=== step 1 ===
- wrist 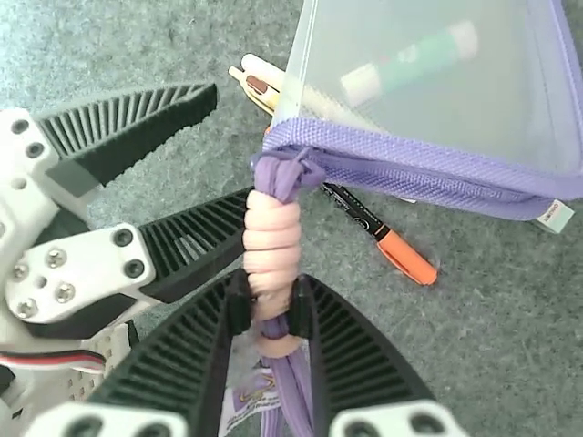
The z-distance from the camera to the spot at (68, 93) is 0.284 m.
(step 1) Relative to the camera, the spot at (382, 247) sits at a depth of 0.259 m.
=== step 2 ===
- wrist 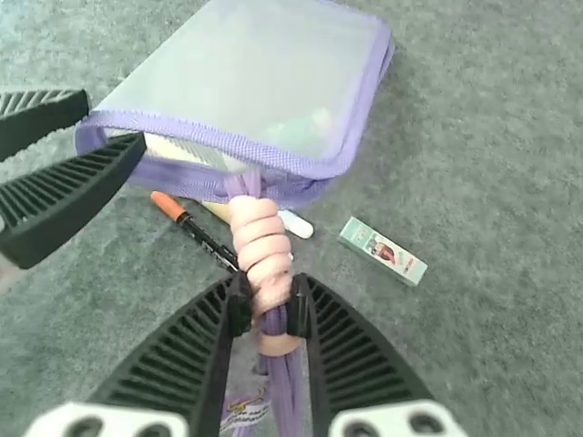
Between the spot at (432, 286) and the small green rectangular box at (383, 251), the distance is 0.044 m.
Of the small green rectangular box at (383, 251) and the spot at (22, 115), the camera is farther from the small green rectangular box at (383, 251).
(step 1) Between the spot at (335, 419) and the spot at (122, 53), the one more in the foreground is the spot at (335, 419).
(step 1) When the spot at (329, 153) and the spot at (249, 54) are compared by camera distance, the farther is the spot at (249, 54).
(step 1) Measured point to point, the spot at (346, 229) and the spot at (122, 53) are 0.193 m apart.
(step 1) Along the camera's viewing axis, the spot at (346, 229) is 0.266 m out.
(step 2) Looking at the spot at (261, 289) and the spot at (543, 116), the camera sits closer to the spot at (261, 289).
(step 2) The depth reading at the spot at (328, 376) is 0.089 m.
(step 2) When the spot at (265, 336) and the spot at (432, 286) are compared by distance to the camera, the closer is the spot at (265, 336).
